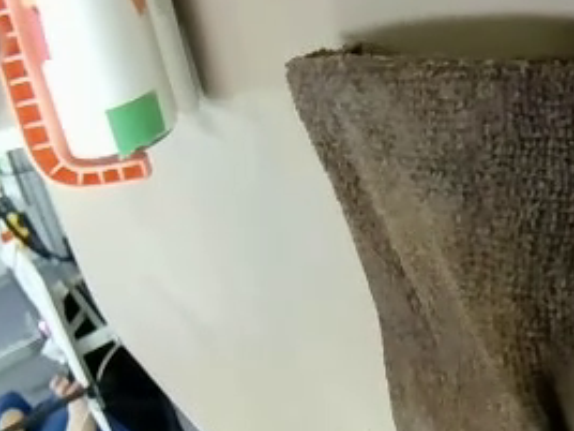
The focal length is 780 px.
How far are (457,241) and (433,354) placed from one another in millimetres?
45

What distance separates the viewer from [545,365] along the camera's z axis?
14.4 centimetres

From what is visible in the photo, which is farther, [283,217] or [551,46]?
[283,217]

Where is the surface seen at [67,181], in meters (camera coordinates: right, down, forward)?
(-0.089, -0.014, 0.309)

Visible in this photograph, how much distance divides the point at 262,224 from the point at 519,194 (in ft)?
0.622

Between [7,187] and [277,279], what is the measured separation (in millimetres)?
1852

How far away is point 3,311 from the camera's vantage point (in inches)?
217.15

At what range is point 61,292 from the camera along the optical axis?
2.172m

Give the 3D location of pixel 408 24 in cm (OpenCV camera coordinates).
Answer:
(2.8, -4.6, 18.1)

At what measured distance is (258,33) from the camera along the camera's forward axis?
248 mm

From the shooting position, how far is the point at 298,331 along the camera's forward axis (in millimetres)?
330

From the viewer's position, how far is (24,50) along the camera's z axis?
281 mm

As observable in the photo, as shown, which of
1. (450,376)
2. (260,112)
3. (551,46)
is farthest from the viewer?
(260,112)

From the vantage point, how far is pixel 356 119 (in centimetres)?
17.7

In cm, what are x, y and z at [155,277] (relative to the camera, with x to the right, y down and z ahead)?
(-8.8, 4.1, 51.5)

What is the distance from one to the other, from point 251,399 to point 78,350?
185.3 centimetres

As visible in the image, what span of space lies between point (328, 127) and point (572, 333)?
0.087 meters

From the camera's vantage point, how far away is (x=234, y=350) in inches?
16.89

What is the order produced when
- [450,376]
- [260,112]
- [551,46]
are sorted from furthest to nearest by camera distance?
[260,112], [450,376], [551,46]

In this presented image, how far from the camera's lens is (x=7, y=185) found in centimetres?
201.0

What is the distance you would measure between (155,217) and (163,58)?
6.76 inches
